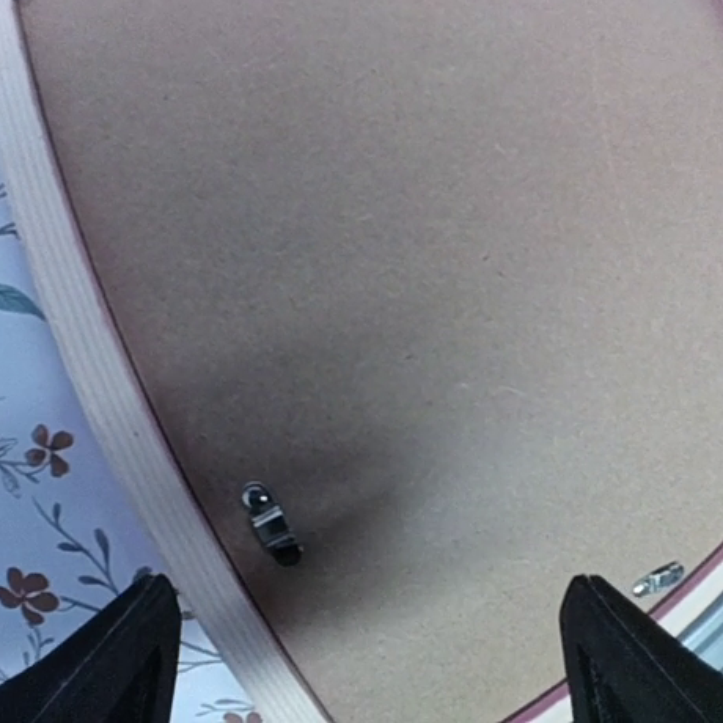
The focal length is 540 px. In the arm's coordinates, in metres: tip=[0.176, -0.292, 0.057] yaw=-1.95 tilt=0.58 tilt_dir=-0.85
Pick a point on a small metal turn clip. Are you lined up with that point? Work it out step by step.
Small metal turn clip: at (267, 517)
Spot straight below the gripper: (322, 540)
Offset right in the image ≈ -0.014 m
Offset up in the image ≈ 0.007 m
Image right, in the arm's axes = (cos(yaw), sin(yaw)) = (cos(-1.95), sin(-1.95)) = (-0.370, -0.929)
Image up, in the arm's axes = (-sin(yaw), cos(yaw)) = (0.929, -0.370)
Move = offset right · image right + offset up · image up = -0.014 · (-0.370, -0.929) + 0.007 · (0.929, -0.370) = (0.012, 0.010) m
New position = tip + move = (0.176, -0.292) + (0.012, 0.010) = (0.188, -0.282) m
Distance to move = √(0.012² + 0.010²) = 0.016 m
Lined up (within 0.02 m)? 0.016 < 0.02, so yes
